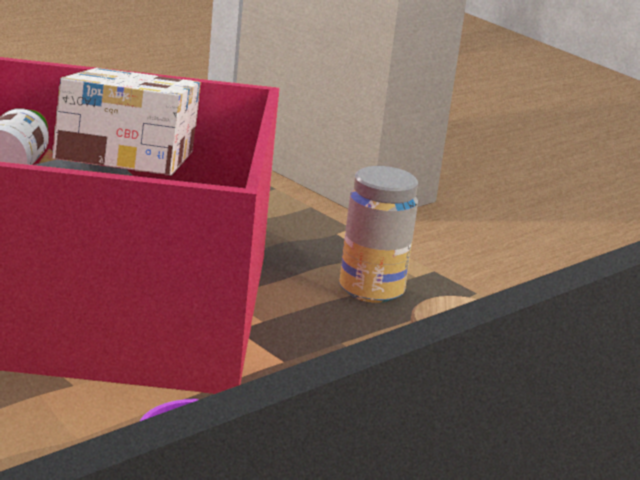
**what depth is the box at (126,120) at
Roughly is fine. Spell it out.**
nine hundred ninety-three millimetres

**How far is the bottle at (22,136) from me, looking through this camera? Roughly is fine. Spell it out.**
one thousand thirty-nine millimetres

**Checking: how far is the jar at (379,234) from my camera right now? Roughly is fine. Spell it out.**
one thousand one hundred thirty-six millimetres

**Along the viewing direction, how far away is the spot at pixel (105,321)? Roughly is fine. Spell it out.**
nine hundred seventy-five millimetres

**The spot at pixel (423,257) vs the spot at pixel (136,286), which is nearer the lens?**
the spot at pixel (136,286)

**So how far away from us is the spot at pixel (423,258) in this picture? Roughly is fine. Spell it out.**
two thousand eight hundred sixty-five millimetres

